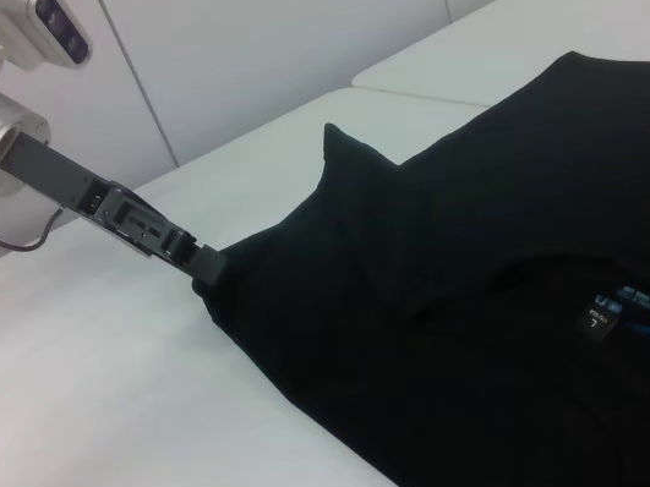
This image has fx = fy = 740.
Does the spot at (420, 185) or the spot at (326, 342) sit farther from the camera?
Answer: the spot at (420, 185)
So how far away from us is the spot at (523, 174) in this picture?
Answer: 0.512 m
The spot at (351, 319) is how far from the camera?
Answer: 0.425 m
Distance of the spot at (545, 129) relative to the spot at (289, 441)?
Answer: 0.334 m
